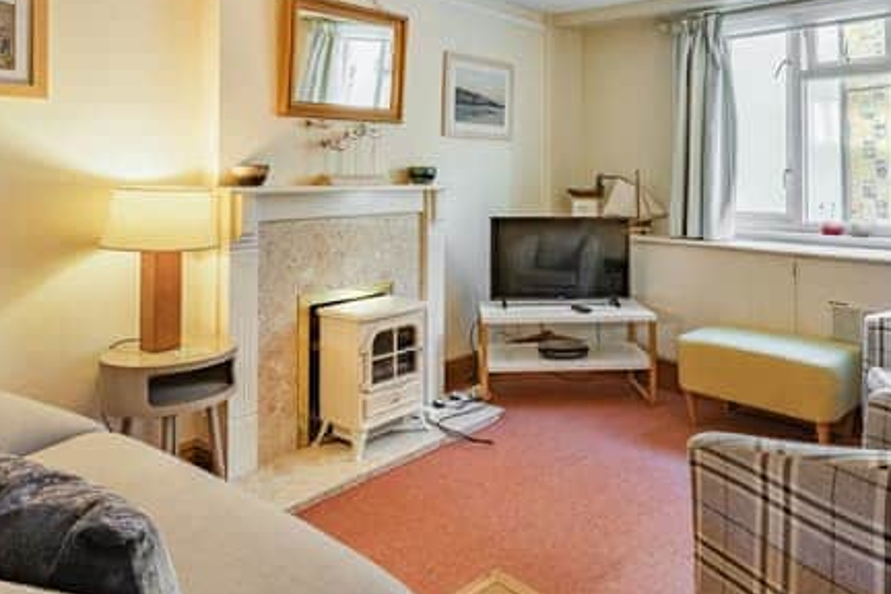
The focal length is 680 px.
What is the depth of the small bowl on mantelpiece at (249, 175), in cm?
281.6
